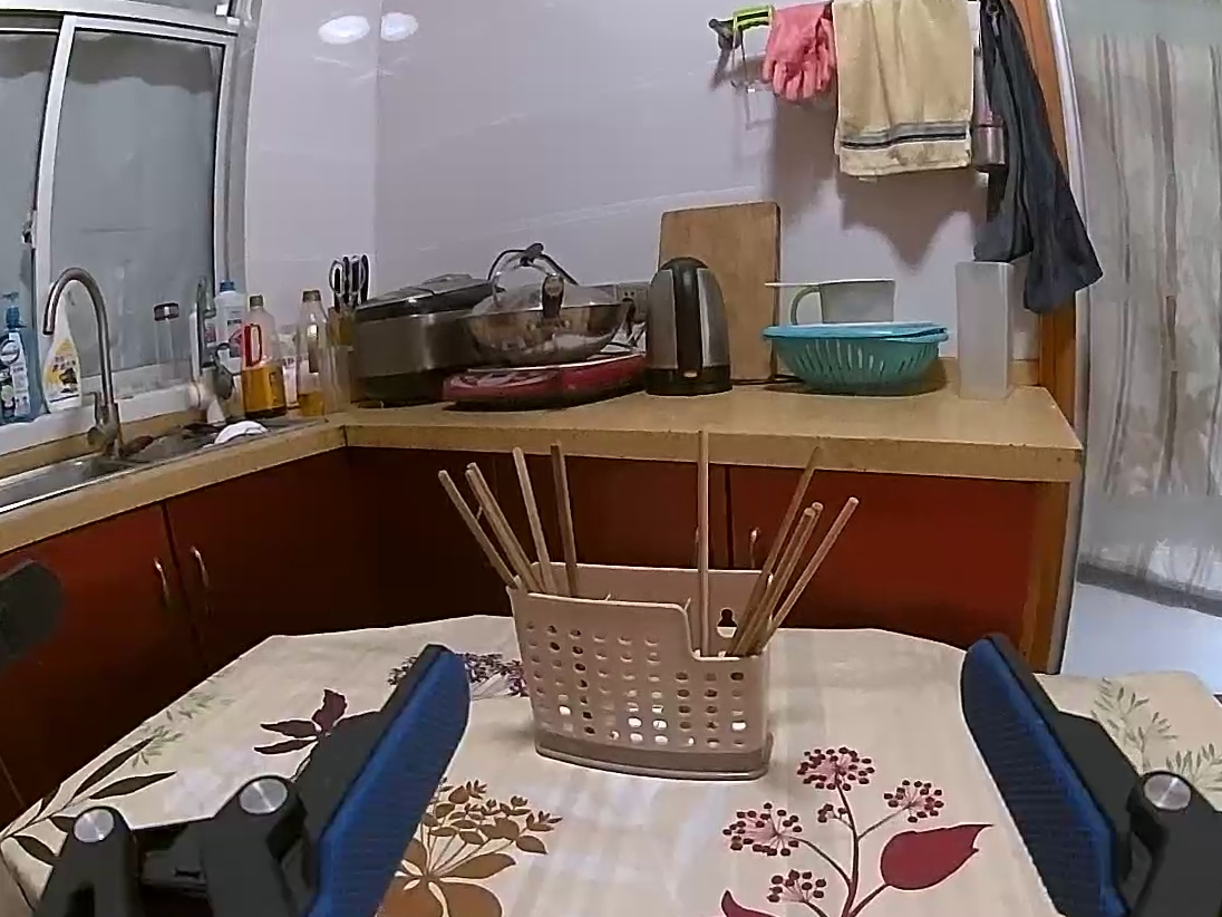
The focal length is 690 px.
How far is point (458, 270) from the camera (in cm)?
161.4
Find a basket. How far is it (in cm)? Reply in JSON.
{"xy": [622, 691], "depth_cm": 46.3}
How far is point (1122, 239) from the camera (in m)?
1.234
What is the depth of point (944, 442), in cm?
69.6
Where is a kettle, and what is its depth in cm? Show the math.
Pixel: (690, 338)
Endpoints: (647, 326), (726, 326)
Span in the image = 726 − 647 = 79 px
Actual span ≈ 13.5 cm
Distance from the camera = focal length × actual span ÷ span in the image = 690 × 13.5 ÷ 79 = 117.9 cm
